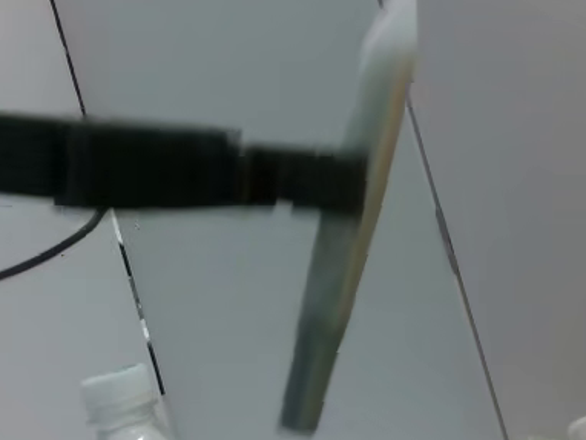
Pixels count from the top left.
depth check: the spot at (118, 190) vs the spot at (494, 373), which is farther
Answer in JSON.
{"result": "spot at (494, 373)"}
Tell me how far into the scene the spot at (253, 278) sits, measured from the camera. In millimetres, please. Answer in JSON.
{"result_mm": 815}
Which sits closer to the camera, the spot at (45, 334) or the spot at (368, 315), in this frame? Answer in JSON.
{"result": "spot at (368, 315)"}
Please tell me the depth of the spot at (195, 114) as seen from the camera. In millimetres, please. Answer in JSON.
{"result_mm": 831}
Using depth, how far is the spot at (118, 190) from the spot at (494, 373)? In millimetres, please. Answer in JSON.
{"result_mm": 452}
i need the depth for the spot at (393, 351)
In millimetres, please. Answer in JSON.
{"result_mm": 709}
